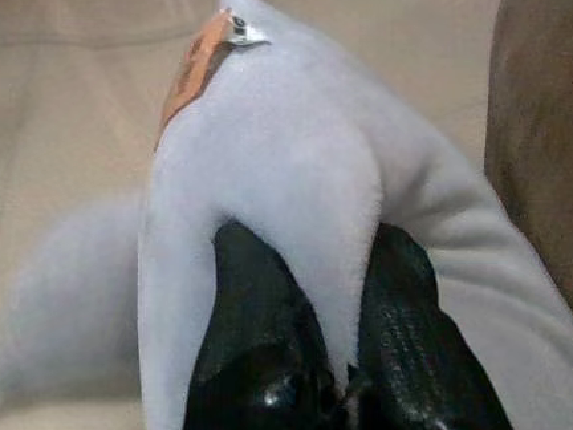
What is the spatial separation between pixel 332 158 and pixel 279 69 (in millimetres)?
44

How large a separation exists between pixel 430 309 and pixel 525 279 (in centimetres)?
7.1

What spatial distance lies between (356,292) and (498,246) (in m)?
0.071

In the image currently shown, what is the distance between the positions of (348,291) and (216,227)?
36mm

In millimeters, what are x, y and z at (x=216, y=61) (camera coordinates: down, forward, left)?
(-39, 137, 18)

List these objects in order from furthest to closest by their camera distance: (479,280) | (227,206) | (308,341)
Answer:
(479,280)
(227,206)
(308,341)

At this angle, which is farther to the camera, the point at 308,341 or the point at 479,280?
the point at 479,280

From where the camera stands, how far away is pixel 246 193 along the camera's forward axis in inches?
3.53

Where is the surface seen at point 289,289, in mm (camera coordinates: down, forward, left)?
(9, 66, 0)

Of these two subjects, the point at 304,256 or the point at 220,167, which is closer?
the point at 304,256

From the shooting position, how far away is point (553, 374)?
0.373 feet

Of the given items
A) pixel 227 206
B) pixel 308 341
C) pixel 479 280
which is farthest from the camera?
pixel 479 280

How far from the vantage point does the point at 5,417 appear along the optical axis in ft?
2.026

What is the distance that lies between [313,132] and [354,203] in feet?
0.078

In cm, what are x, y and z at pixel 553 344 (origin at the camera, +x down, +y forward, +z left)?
(2.8, 11.9, -5.8)

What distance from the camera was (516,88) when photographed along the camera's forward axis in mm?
221

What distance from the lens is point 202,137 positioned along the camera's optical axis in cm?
11.4

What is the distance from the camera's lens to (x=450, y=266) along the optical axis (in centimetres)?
11.4

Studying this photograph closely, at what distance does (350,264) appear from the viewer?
0.066m

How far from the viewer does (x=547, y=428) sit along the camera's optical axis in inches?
4.14

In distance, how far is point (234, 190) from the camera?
0.094 meters

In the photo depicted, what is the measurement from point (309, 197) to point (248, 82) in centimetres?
5.1
